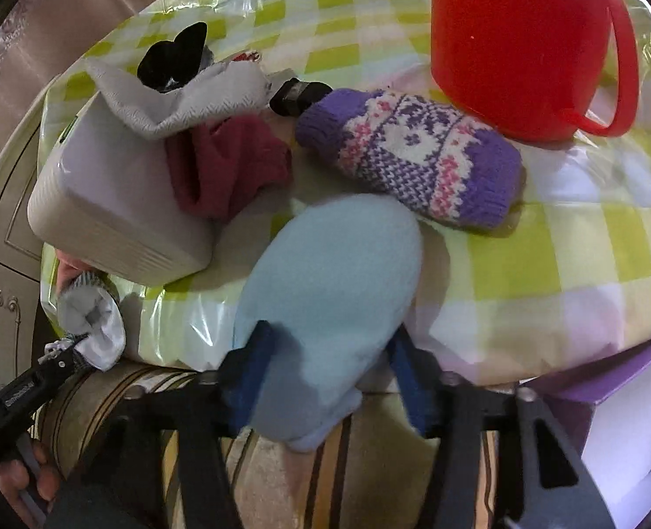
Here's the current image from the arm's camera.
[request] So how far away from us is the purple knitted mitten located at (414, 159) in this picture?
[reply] Approximately 118 mm
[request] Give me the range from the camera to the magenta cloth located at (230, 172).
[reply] Approximately 152 mm
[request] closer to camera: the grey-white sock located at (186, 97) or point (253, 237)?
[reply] The grey-white sock located at (186, 97)
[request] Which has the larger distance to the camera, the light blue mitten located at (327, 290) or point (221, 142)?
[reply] Point (221, 142)
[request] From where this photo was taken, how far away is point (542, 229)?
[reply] Approximately 117 mm
